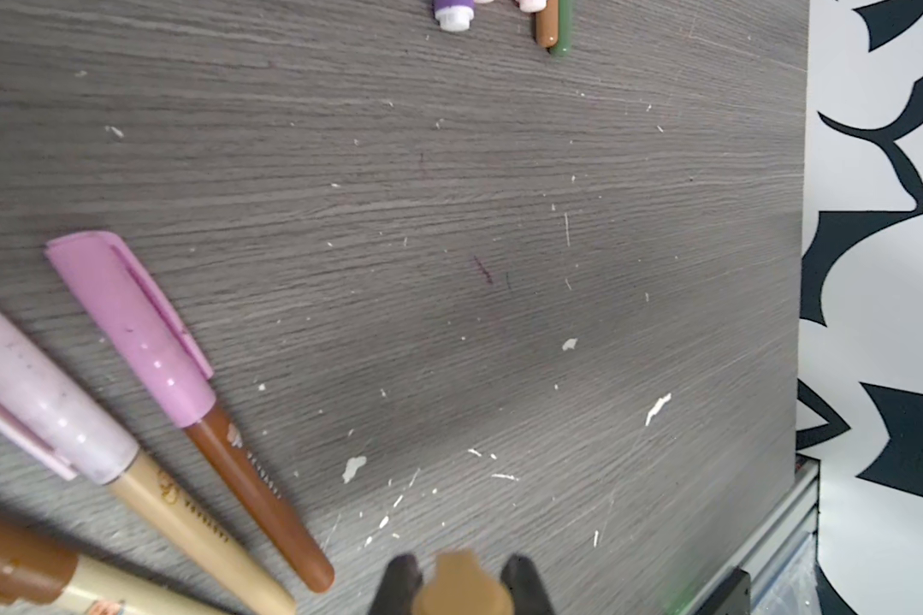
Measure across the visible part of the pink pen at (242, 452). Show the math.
True size ≈ 13.5 cm
Edges: (73, 234), (334, 572)
Size in pixels = √((334 − 73)² + (572 − 234)²) = 427 px
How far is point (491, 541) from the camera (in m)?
0.27
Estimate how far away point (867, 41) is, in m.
0.56
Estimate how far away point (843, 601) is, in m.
0.63
